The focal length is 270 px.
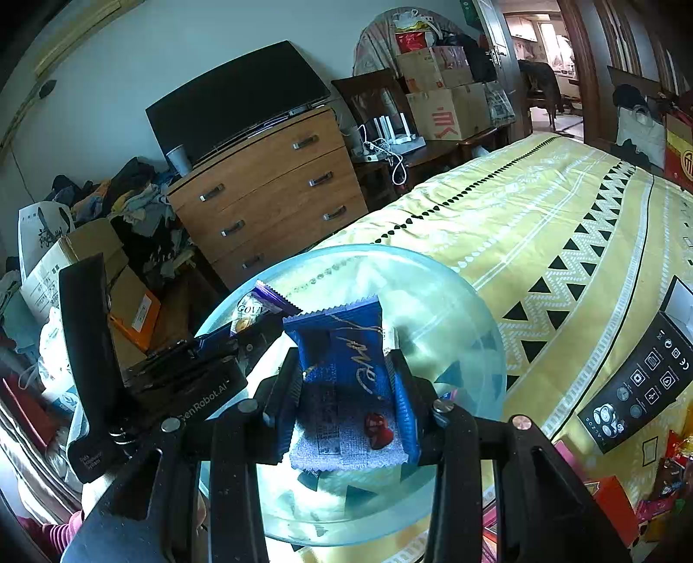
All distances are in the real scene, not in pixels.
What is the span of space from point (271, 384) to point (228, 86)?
4.654 ft

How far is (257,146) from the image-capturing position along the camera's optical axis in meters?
0.90

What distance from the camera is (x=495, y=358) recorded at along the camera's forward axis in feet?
0.63

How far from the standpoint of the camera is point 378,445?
85 millimetres

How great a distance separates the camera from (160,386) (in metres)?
0.11

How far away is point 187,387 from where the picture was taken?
10.6 cm

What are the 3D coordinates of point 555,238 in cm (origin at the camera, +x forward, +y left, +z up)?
(39.5, -41.1, 9.8)

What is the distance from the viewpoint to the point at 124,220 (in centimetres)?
85.5

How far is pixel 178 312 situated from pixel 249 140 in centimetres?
71.1

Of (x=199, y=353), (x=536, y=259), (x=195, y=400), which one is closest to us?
(x=195, y=400)

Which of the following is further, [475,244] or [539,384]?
[475,244]

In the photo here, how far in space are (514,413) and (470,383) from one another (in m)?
0.07

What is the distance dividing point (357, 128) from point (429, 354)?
1.35m

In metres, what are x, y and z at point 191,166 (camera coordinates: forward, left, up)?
(0.908, 0.659, 0.518)

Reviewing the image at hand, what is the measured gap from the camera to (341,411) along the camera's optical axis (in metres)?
0.10

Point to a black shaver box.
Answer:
(641, 381)

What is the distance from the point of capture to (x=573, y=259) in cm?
35.1

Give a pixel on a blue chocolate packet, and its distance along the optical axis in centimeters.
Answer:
[347,373], 10.8 centimeters

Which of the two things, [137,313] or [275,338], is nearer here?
[275,338]
